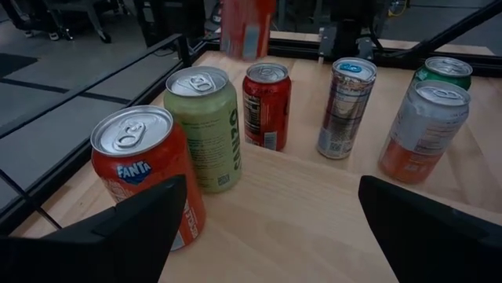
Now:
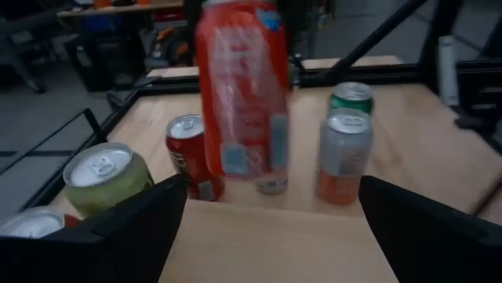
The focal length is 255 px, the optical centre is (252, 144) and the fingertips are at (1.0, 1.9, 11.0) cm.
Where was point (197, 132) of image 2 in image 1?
[279, 79]
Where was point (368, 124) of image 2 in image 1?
[466, 100]
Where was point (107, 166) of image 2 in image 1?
[204, 84]
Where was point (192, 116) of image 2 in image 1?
[272, 65]
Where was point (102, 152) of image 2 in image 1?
[199, 72]
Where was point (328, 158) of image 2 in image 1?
[406, 130]
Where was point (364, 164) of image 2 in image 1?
[447, 143]
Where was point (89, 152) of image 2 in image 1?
[186, 71]
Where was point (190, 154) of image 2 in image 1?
[267, 100]
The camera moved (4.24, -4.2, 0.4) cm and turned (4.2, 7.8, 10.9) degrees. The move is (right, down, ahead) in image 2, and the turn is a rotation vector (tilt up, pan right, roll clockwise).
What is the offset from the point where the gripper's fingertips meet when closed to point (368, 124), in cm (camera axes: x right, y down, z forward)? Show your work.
In image 1: (466, 100)
Lens distortion: small
Without the rotation = (466, 100) rotated by (-4.2, -7.8, -10.9) degrees = (402, 90)
Shift in x = 402 - 368 = 34 px
Pixels from centre = 402 - 252 = 150 px
Depth = (focal length * move right - pixels from centre * move ahead) / shift = (255 * 4.24 - 150 * 0.4) / 34 = (1081.2 - 60) / 34 = 1021.2 / 34 = 30.0 cm
Right of the camera = (x - centre x) * depth / focal length = (368 - 252) * 30.0 / 255 = 13.6 cm
Down from the camera = (y - centre y) * depth / focal length = (124 - 144) * 30.0 / 255 = -2.4 cm
From the fingertips = (right, down, depth) - fingertips = (13.6, -2.4, 30.0) - (1.0, 1.9, 11.0) = (12.6, -4.3, 19.0) cm
Would the fingertips close on that exact spot? no
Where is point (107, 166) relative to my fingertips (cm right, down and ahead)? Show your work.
In image 1: (204, 84)
Lens distortion: small
Without the rotation = (204, 84) rotated by (-4.2, -7.8, -10.9) degrees = (159, 115)
Shift in x = 159 - 107 = 52 px
Pixels from centre = 159 - 252 = -93 px
Depth = (focal length * move right - pixels from centre * move ahead) / shift = (255 * 4.24 - (-93) * 0.4) / 52 = (1081.2 - (-37.2)) / 52 = 1118.4 / 52 = 21.5 cm
Right of the camera ≈ -12.4 cm
Down from the camera ≈ 1.9 cm
From the fingertips = (right, down, depth) - fingertips = (-12.4, 1.9, 21.5) - (1.0, 1.9, 11.0) = (-13.4, 0.0, 10.5) cm
Would the fingertips close on that exact spot? no
